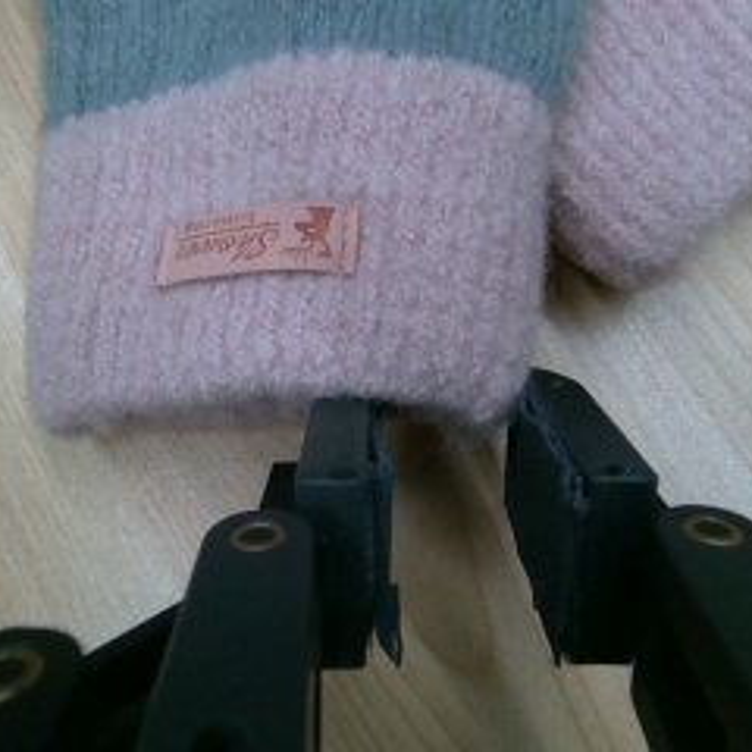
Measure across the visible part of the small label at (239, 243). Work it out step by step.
Actual size ≈ 3.0 cm
Endpoints: (165, 248), (359, 235)
Apparent size = √((359 - 165)² + (248 - 235)²) = 194 px
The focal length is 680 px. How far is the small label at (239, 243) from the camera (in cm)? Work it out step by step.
Distance = focal length × actual size / apparent size = 680 × 3.0 / 194 = 10.5 cm
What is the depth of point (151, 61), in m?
0.113
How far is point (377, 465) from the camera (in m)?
0.077
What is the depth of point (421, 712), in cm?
10.7
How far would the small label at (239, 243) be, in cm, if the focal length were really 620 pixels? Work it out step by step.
Distance = focal length × actual size / apparent size = 620 × 3.0 / 194 = 9.6 cm
